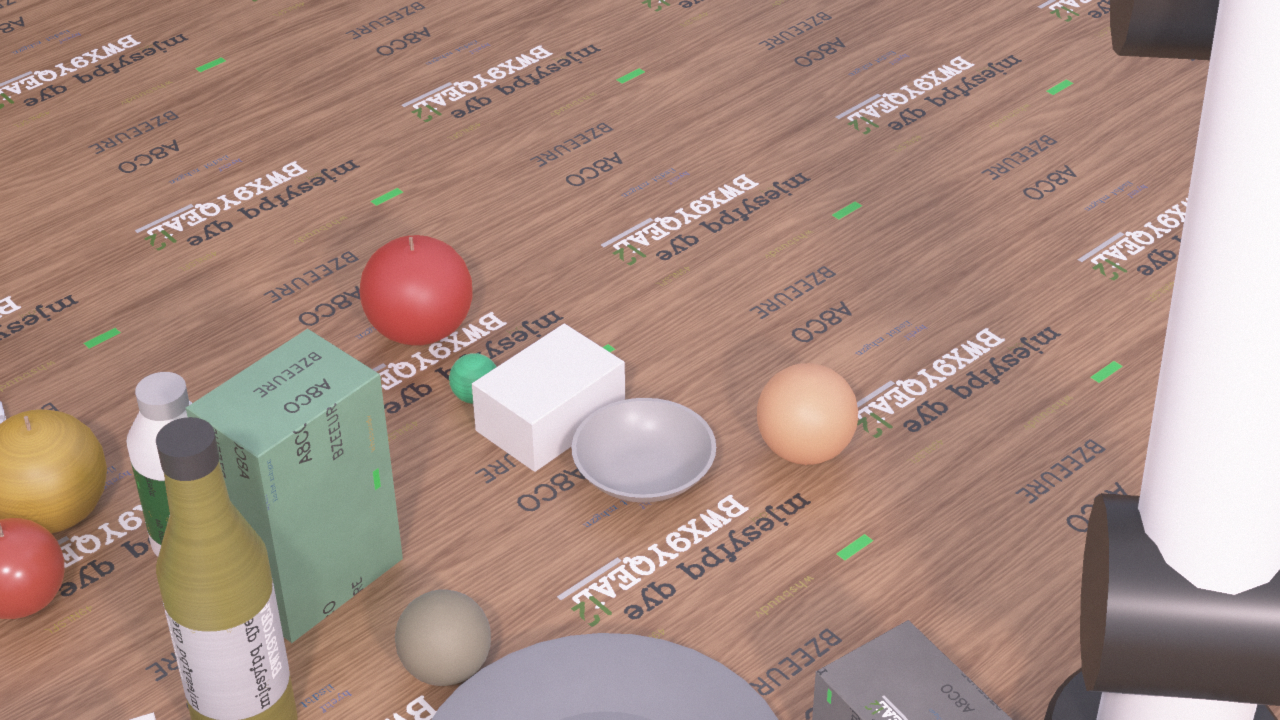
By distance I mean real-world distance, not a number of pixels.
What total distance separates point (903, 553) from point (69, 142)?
30.58 inches

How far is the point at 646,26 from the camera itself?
5.827 feet

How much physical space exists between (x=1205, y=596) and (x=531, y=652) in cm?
40.3

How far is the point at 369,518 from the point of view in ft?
4.119

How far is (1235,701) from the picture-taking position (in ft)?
3.442

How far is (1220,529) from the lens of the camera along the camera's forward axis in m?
1.002

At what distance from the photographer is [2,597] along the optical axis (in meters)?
1.234

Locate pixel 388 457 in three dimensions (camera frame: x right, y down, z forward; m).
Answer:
(-0.152, 0.059, 1.243)

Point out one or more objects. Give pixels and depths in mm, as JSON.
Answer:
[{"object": "bowl", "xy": [643, 449], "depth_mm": 1372}, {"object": "ball", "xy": [443, 637], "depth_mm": 1189}]

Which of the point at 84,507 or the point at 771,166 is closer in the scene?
the point at 84,507

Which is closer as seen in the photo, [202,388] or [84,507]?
[84,507]

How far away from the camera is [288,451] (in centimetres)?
116.6

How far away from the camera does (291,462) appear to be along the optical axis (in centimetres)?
117.3

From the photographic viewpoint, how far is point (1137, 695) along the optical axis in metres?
1.084

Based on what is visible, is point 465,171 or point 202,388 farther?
point 465,171

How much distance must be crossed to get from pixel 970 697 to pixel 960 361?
1.221ft

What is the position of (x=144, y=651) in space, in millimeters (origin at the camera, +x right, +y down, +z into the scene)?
(-301, 177, 1248)

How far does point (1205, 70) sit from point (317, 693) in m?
0.938
